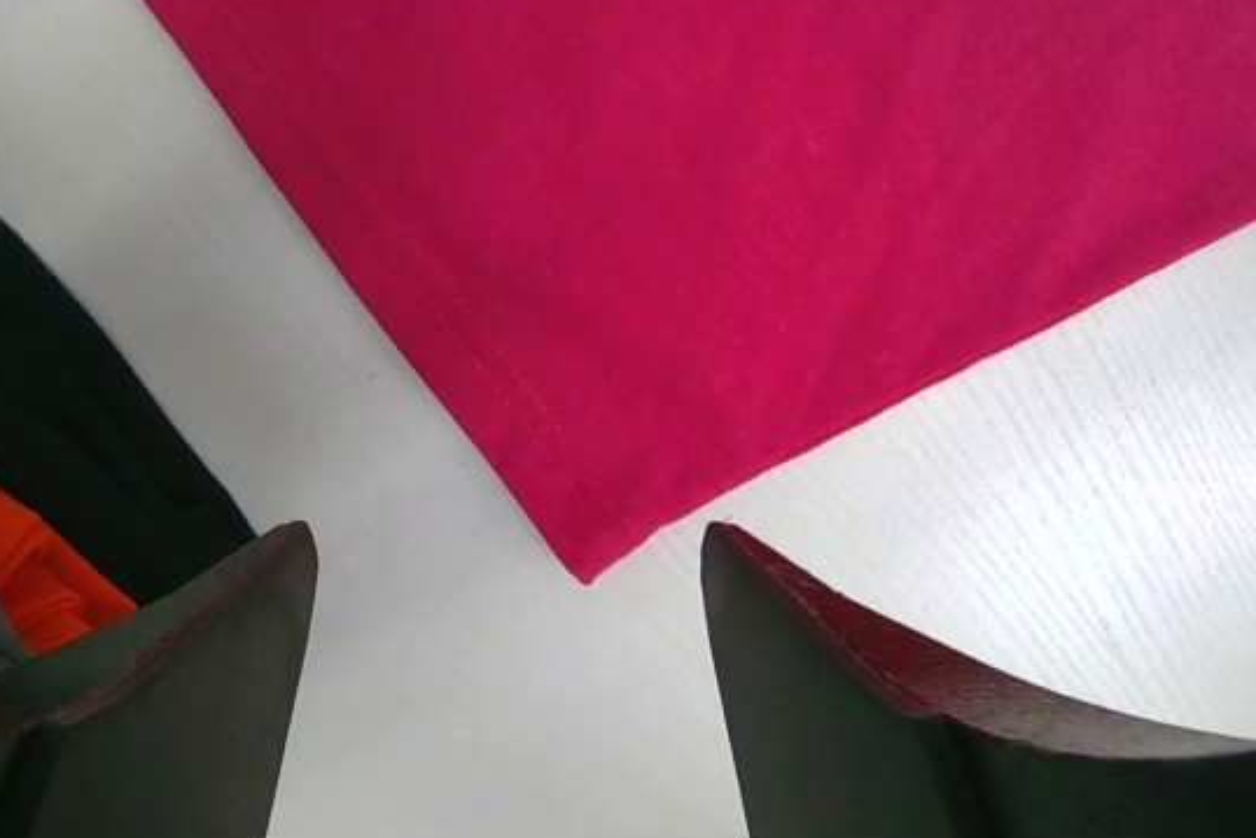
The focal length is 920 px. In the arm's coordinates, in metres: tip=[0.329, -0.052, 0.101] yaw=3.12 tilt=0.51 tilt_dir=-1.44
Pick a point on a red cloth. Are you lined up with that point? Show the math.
Red cloth: at (687, 162)
Spot straight below the gripper: (538, 380)
Error right in the image ≈ 0.034 m
Error up in the image ≈ 0.053 m
Image right, in the arm's axes = (cos(yaw), sin(yaw)) = (cos(3.12), sin(3.12)) = (-1.000, 0.022)
Image up, in the arm's axes = (-sin(yaw), cos(yaw)) = (-0.022, -1.000)
Move = error right × image right + error up × image up = 0.034 × (-1.000, 0.022) + 0.053 × (-0.022, -1.000) = (-0.035, -0.052) m
Goal = tip + move = (0.329, -0.052) + (-0.035, -0.052) = (0.294, -0.104) m
Length of the move = √((-0.035)² + (-0.052)²) = 0.063 m
Lined up (within 0.02 m)? 0.063 ≥ 0.02, so no
